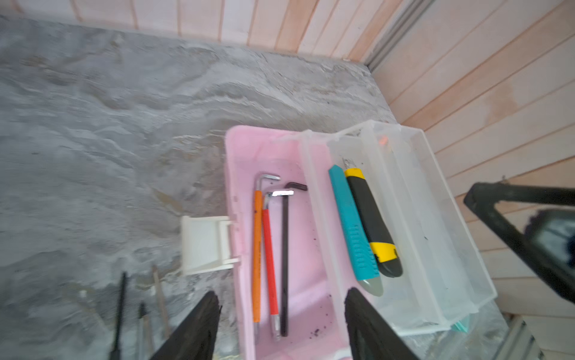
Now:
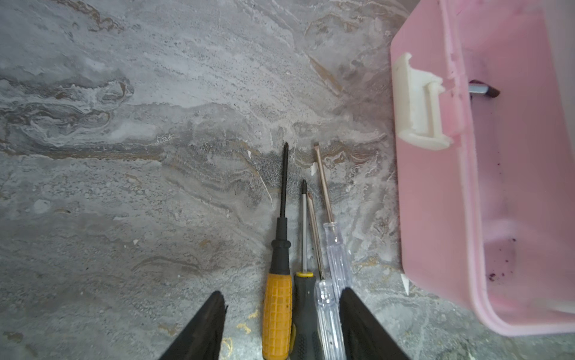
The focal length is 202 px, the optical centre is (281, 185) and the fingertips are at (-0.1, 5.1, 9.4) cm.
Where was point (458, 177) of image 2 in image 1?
[240, 289]
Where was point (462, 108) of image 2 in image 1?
[240, 238]
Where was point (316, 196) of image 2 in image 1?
[156, 313]
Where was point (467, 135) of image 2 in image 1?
[244, 256]
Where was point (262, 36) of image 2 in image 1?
[103, 178]
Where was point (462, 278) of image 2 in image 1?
out of view
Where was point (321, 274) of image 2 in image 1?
out of view
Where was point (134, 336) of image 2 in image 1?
out of view
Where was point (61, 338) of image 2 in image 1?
out of view
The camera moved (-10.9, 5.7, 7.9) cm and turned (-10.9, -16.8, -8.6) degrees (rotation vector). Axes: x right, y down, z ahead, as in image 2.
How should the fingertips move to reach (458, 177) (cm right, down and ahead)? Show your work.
In image 1: (240, 289)
Lens distortion: small
Without the rotation = (240, 289) rotated by (10.9, 16.8, 8.6) degrees = (290, 240)
Parallax in x = 290 - 458 = -168 px
Pixels from centre = 290 - 281 = 9 px
Depth = (focal length * move right - pixels from centre * move ahead) / parallax = (202 * (-10.9) - 9 * 7.9) / (-168) = (-2201.8 - 71.1) / (-168) = -2272.9 / (-168) = 13.5 cm
Right of the camera = (x - centre x) * depth / focal length = (458 - 281) * 13.5 / 202 = 11.8 cm
Down from the camera = (y - centre y) * depth / focal length = (177 - 185) * 13.5 / 202 = -0.5 cm
From the fingertips = (right, down, depth) - fingertips = (11.8, -0.5, 13.5) - (-0.1, 5.1, 9.4) = (11.9, -5.6, 4.1) cm
Between the fingers? no
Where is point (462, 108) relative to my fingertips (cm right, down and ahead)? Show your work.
In image 1: (240, 238)
Lens distortion: small
Without the rotation = (240, 238) rotated by (10.9, 16.8, 8.6) degrees = (296, 196)
Parallax in x = 296 - 462 = -166 px
Pixels from centre = 296 - 281 = 15 px
Depth = (focal length * move right - pixels from centre * move ahead) / parallax = (202 * (-10.9) - 15 * 7.9) / (-166) = (-2201.8 - 118.5) / (-166) = -2320.3 / (-166) = 14.0 cm
Right of the camera ~ 12.6 cm
Down from the camera ~ -5.0 cm
From the fingertips = (right, down, depth) - fingertips = (12.6, -5.0, 14.0) - (-0.1, 5.1, 9.4) = (12.7, -10.1, 4.6) cm
Between the fingers? no
